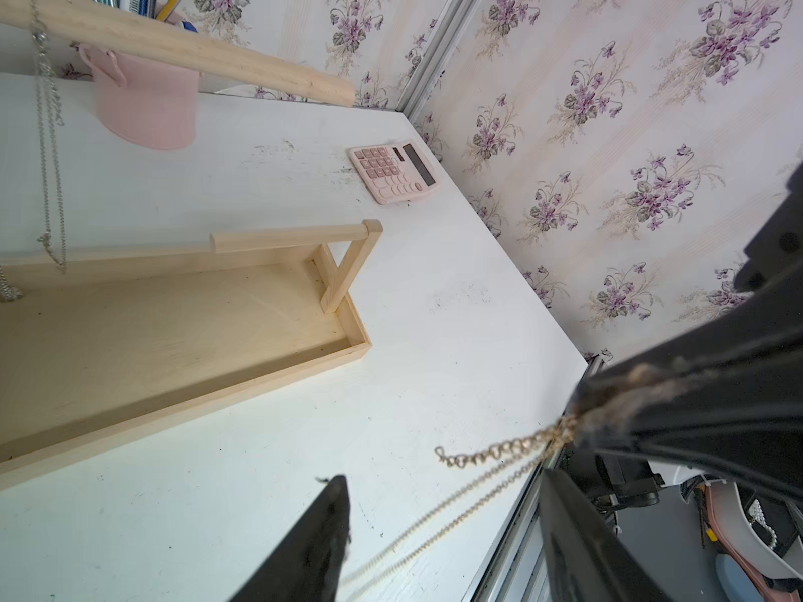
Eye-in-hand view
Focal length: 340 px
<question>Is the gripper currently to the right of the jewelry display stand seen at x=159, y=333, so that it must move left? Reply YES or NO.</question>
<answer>YES</answer>
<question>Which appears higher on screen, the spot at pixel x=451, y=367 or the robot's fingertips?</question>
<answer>the spot at pixel x=451, y=367</answer>
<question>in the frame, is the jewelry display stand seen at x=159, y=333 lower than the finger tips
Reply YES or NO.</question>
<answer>NO</answer>
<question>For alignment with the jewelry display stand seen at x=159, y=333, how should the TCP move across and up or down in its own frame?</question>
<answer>274 millimetres to the left / 83 millimetres down</answer>
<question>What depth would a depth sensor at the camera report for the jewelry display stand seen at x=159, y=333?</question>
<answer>317 millimetres</answer>
